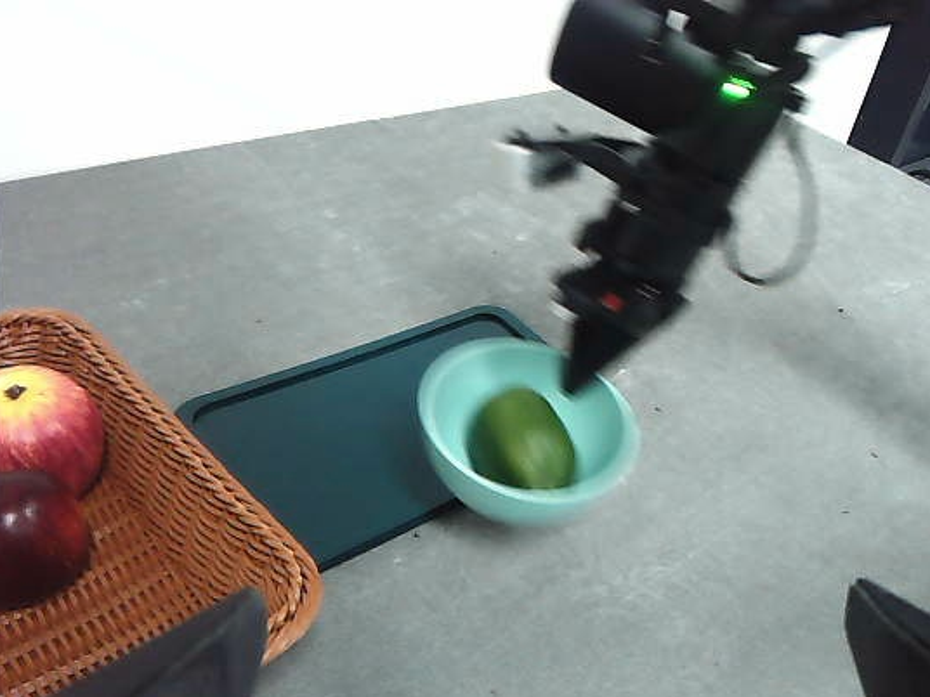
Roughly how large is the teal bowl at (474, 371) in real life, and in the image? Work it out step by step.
Physical size ≈ 13.2 cm
Opposite edges: (424, 375), (611, 488)
Size in pixels = √((611 − 424)² + (488 − 375)²) = 218 px
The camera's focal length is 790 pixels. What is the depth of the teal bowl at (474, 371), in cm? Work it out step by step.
Depth = focal length × physical size / size in pixels = 790 × 13.2 / 218 = 47.8 cm
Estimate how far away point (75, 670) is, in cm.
37.3
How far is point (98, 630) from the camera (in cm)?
39.0
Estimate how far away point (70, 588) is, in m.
0.403
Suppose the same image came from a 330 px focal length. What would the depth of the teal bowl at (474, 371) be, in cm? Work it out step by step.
Depth = focal length × physical size / size in pixels = 330 × 13.2 / 218 = 20.0 cm
